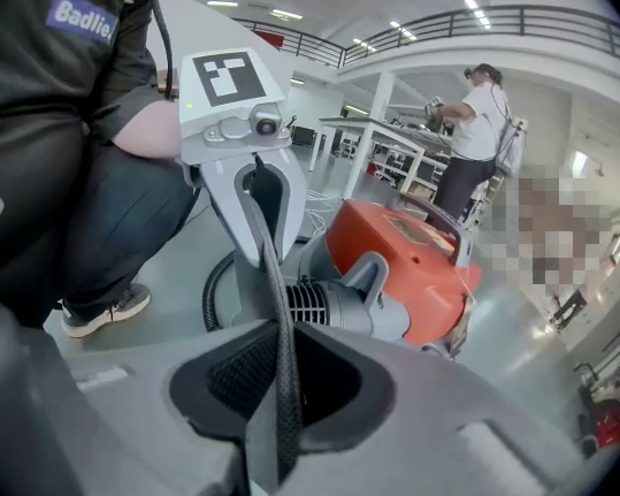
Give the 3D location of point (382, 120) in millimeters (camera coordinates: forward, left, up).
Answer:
(3262, -1724, 2853)

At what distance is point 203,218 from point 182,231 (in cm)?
16.1

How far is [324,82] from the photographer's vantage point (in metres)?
4.30

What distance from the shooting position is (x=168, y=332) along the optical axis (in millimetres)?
379

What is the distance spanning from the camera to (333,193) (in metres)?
1.73

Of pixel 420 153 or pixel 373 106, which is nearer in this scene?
pixel 420 153

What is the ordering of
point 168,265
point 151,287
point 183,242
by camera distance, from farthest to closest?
point 183,242, point 168,265, point 151,287

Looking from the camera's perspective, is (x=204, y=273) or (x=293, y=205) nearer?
(x=293, y=205)

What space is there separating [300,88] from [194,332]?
23.993ft

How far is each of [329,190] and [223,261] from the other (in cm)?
147.7

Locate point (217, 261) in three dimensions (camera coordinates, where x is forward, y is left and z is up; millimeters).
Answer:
(634, 366, -60)

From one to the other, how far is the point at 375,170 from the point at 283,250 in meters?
4.09

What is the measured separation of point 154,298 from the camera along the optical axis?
430 millimetres

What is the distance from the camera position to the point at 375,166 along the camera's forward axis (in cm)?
358.7

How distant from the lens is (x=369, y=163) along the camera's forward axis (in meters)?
3.67

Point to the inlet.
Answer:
(311, 300)

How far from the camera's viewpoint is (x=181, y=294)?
1.578 feet

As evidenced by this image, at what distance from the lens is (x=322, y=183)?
1986mm

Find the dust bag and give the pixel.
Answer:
(272,274)
